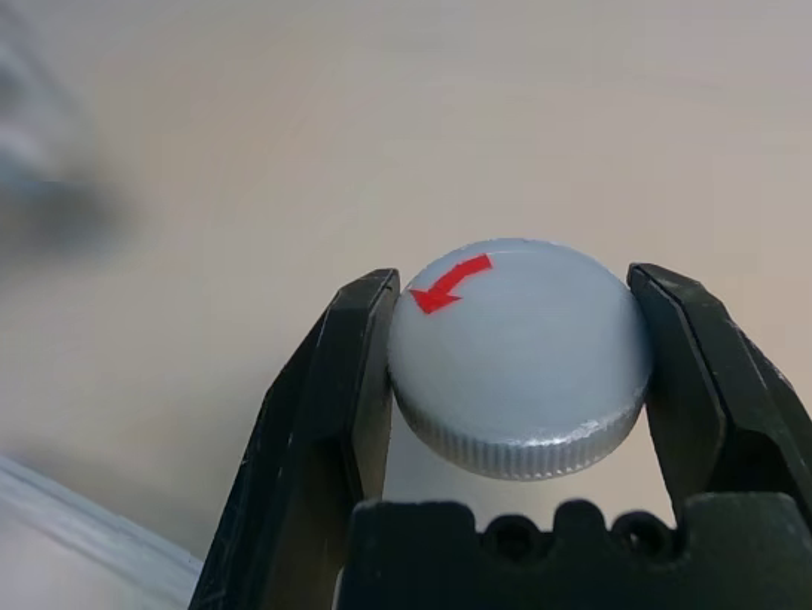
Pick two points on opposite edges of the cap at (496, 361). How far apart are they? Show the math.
Actual size ≈ 4.9 cm
Endpoints: (389, 376), (646, 342)
Size in the image = sqrt((646 - 389)^2 + (376 - 342)^2) = 259 px
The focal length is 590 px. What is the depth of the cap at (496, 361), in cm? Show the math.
Depth = focal length * actual size / size in the image = 590 * 4.9 / 259 = 11.2 cm
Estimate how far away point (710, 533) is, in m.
0.06
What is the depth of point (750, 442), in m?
0.08
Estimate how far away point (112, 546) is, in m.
0.20
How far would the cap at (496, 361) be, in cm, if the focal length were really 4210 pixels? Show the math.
Depth = focal length * actual size / size in the image = 4210 * 4.9 / 259 = 79.6 cm
